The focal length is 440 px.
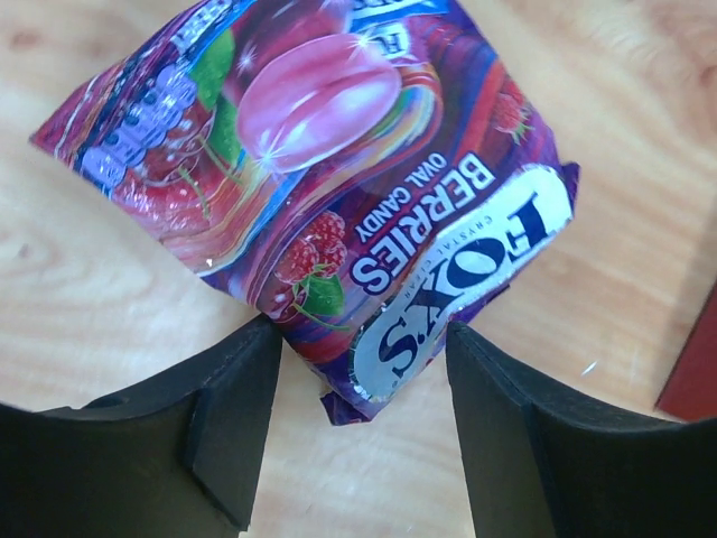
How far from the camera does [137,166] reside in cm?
12.1

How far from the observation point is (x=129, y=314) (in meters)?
0.156

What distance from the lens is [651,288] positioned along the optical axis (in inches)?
7.67

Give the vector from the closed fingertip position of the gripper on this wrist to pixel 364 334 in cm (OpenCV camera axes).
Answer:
(0.1, -0.1, -2.2)

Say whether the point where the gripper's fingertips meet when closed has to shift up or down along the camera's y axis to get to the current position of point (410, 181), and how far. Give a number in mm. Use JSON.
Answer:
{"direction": "up", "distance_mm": 43}

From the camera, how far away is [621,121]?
18.6 cm

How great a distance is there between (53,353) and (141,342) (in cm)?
2.9

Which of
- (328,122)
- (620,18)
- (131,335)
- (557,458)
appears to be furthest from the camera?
(620,18)

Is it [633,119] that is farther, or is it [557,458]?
[633,119]

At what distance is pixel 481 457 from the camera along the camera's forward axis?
0.104 metres

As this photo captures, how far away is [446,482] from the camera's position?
0.600ft

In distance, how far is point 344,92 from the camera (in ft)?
0.374

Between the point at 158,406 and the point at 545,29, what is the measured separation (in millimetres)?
194

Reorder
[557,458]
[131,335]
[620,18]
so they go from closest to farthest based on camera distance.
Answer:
[557,458] < [131,335] < [620,18]

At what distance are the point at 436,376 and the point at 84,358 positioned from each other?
0.132m

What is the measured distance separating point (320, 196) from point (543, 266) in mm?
111

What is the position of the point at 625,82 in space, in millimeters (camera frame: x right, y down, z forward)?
(112, -82, 185)

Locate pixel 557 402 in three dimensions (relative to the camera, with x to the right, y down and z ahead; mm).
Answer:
(35, 24, 80)

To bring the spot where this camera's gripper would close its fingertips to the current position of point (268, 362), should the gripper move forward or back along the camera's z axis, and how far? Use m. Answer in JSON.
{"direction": "back", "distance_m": 0.019}

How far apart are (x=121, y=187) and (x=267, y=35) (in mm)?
58

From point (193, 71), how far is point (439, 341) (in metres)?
0.106

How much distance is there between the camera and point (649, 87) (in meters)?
0.188

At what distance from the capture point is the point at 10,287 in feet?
0.486

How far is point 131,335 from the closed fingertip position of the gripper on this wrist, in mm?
84

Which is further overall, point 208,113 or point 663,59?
point 663,59

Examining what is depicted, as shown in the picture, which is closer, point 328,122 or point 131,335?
point 328,122

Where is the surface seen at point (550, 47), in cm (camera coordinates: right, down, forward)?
(7.6, -9.3, 17.8)
